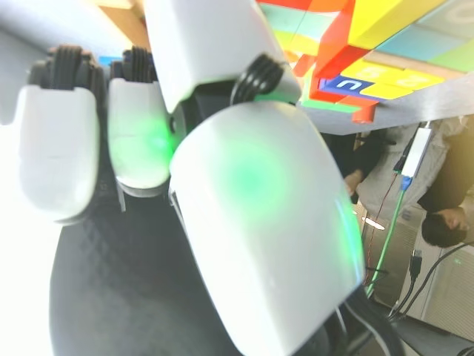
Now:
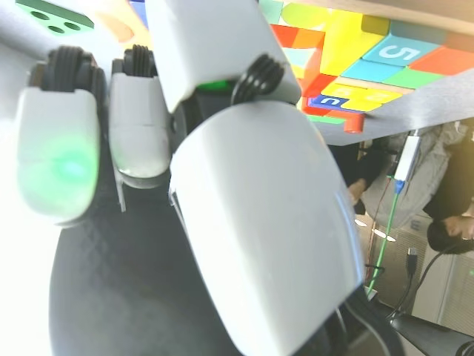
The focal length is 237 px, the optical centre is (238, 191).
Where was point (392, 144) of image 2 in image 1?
[390, 134]
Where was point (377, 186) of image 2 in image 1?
[373, 177]
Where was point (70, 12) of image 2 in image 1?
out of view
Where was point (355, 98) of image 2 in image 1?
[383, 81]
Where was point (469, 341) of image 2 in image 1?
[469, 347]
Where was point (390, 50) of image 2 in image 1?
[466, 9]
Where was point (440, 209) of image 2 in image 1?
[434, 201]
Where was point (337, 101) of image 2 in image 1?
[358, 85]
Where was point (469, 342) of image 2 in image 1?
[469, 347]
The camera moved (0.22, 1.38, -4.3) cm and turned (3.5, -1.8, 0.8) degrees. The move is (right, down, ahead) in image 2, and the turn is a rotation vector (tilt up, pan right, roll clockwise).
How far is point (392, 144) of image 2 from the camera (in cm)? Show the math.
Same point in image 1: (390, 134)
Lens distortion: small
Corrected for the turn = (390, 134) rotated by (-3.5, 1.8, -0.8) degrees = (398, 146)
Parallax in x = 398 - 392 = 6 px, too small to triangulate
Estimated depth ≈ 111.4 cm
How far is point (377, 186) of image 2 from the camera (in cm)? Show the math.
Same point in image 1: (373, 177)
Lens distortion: small
Corrected for the turn = (373, 177) rotated by (-3.5, 1.8, -0.8) degrees = (383, 189)
Parallax in x = 383 - 377 = 6 px, too small to triangulate
Estimated depth ≈ 113.3 cm
